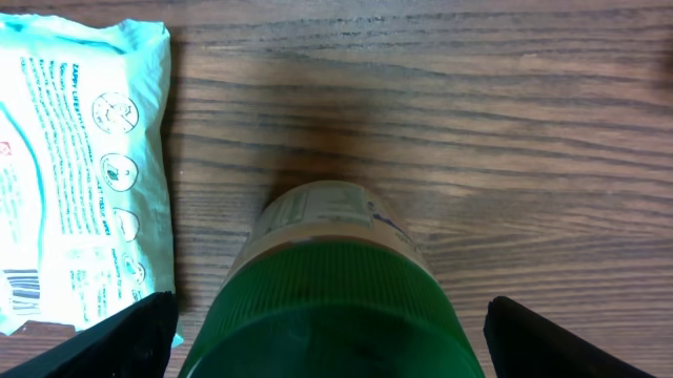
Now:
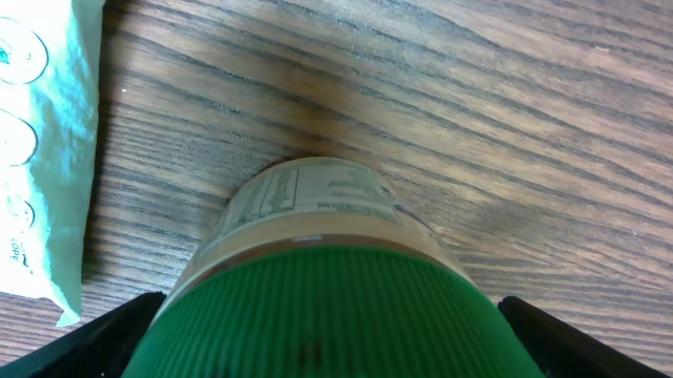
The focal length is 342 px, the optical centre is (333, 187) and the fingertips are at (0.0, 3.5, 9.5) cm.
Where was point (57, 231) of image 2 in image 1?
[158, 279]
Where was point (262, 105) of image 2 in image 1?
[276, 160]
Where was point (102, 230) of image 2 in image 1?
[185, 274]
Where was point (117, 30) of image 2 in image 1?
[170, 134]
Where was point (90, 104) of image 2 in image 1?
[163, 189]
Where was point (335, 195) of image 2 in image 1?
[330, 210]
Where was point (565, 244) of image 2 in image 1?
[548, 214]
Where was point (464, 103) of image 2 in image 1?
[429, 123]
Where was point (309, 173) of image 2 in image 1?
[315, 195]
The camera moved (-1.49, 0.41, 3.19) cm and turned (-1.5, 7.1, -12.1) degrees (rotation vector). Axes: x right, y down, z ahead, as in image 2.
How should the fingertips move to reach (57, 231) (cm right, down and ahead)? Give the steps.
Same point in image 1: (158, 279)
Lens distortion: small
Corrected for the turn = (158, 279) rotated by (1.5, -7.1, 12.1) degrees = (86, 230)
Disparity in x = 86 - 57 = 29 px
Pixels from centre = 86 - 333 = -247 px
Depth = (focal length × move right - pixels from centre × move ahead) / disparity = (342 × (-1.49) - (-247) × 3.19) / 29 = (-509.58 - (-787.93)) / 29 = 278.35 / 29 = 9.6 cm
Right of the camera ≈ -7.9 cm
Down from the camera ≈ 1.3 cm
Offset = (right, down, depth) - fingertips = (-7.9, 1.3, 9.6) - (0.0, 3.5, 9.5) = (-7.9, -2.2, 0.1) cm
Between the fingers? no
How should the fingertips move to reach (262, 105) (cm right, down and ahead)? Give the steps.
Same point in image 1: (276, 160)
Lens distortion: small
Corrected for the turn = (276, 160) rotated by (1.5, -7.1, 12.1) degrees = (240, 134)
Disparity in y = 134 - 105 = 29 px
Pixels from centre = 134 - 187 = -53 px
Depth = (focal length × move down - pixels from centre × move ahead) / disparity = (342 × 0.41 - (-53) × 3.19) / 29 = (140.22 - (-169.07)) / 29 = 309.29 / 29 = 10.7 cm
Right of the camera = (x - centre x) × depth / focal length = (262 - 333) × 10.7 / 342 = -2.2 cm
Down from the camera = (y - centre y) × depth / focal length = (105 - 187) × 10.7 / 342 = -2.6 cm
Offset = (right, down, depth) - fingertips = (-2.2, -2.6, 10.7) - (0.0, 3.5, 9.5) = (-2.2, -6.1, 1.2) cm
Between the fingers? no
